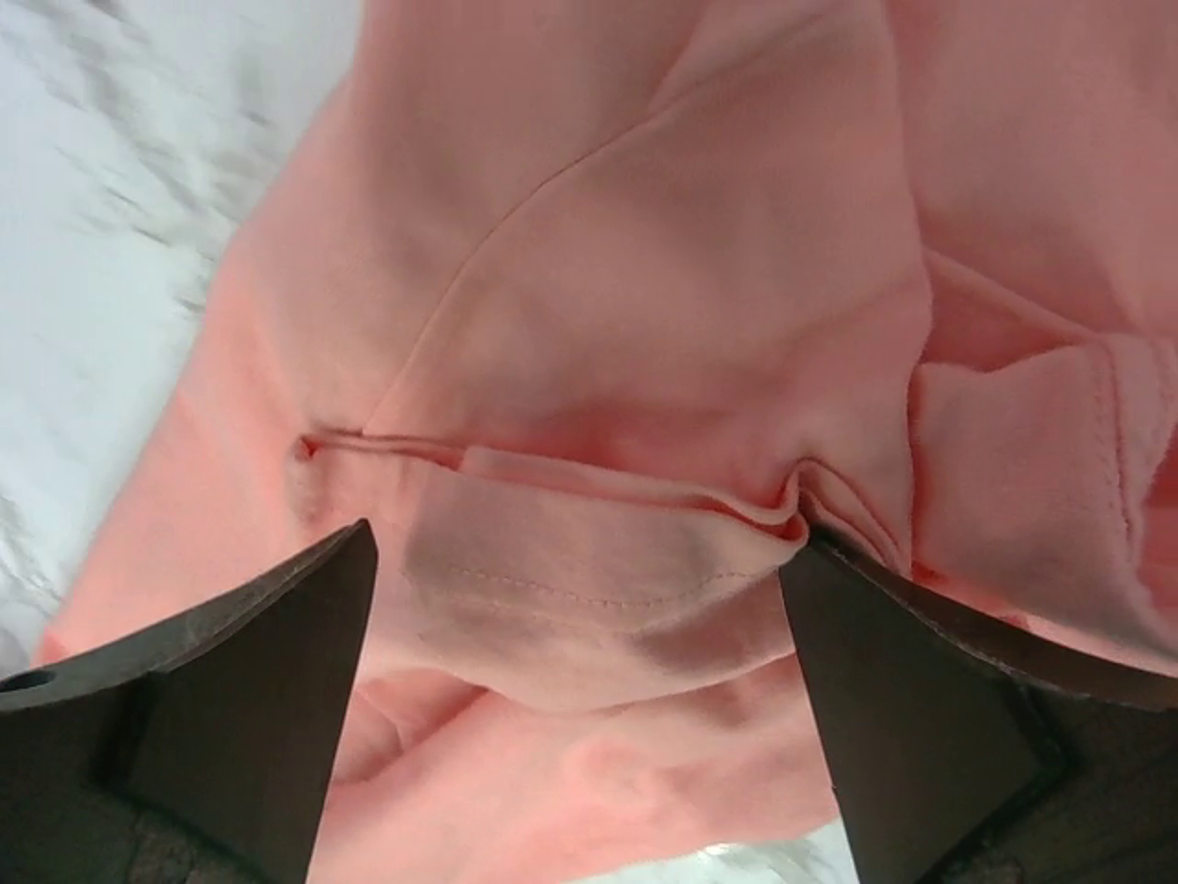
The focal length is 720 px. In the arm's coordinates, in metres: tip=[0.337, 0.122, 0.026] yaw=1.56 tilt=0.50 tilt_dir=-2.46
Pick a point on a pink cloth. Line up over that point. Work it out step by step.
Pink cloth: at (608, 295)
Going straight down, the gripper lands at: (576, 544)
Gap right in the picture ≈ 0.004 m
Gap up in the picture ≈ 0.051 m
Picture right, in the arm's axes = (cos(yaw), sin(yaw)) = (cos(1.56), sin(1.56)) = (0.011, 1.000)
Picture up, in the arm's axes = (-sin(yaw), cos(yaw)) = (-1.000, 0.011)
Move = gap right × picture right + gap up × picture up = 0.004 × (0.011, 1.000) + 0.051 × (-1.000, 0.011) = (-0.051, 0.005) m
Goal = tip + move = (0.337, 0.122) + (-0.051, 0.005) = (0.286, 0.127) m
Length of the move = √((-0.051)² + 0.005²) = 0.051 m
Lined up before moving (within 0.02 m)? 0.051 ≥ 0.02, so no
